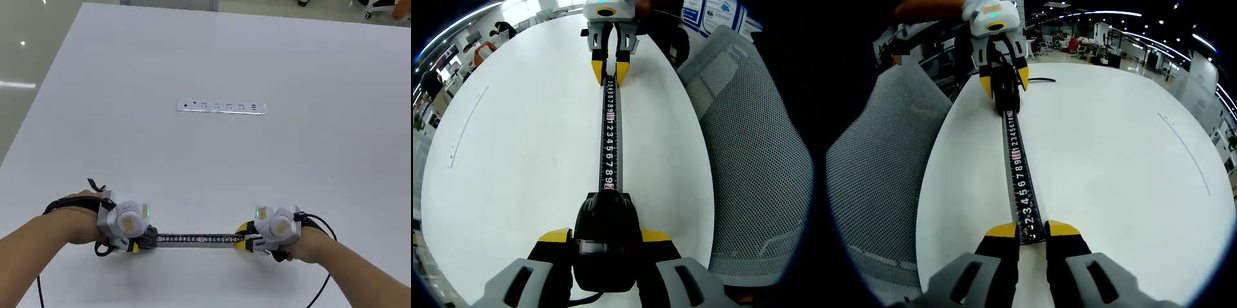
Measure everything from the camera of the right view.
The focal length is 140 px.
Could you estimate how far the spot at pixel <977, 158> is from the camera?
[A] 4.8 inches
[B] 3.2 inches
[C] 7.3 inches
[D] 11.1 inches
[C] 7.3 inches
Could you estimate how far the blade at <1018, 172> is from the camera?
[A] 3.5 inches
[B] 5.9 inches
[B] 5.9 inches
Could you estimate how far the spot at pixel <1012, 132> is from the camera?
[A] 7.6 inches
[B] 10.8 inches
[A] 7.6 inches
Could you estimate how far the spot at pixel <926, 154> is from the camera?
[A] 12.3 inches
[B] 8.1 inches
[B] 8.1 inches
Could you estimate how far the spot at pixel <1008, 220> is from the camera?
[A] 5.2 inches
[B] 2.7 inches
[A] 5.2 inches
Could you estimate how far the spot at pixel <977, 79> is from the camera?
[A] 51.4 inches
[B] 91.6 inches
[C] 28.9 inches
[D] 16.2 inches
[D] 16.2 inches
